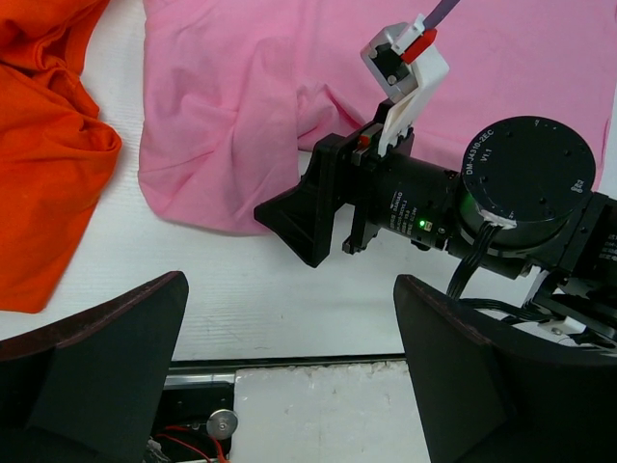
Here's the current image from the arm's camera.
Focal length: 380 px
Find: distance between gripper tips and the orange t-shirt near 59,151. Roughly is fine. Approx. 23cm.
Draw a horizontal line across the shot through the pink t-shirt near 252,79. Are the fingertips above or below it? Below.
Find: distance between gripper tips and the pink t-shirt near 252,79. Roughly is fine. Approx. 25cm.
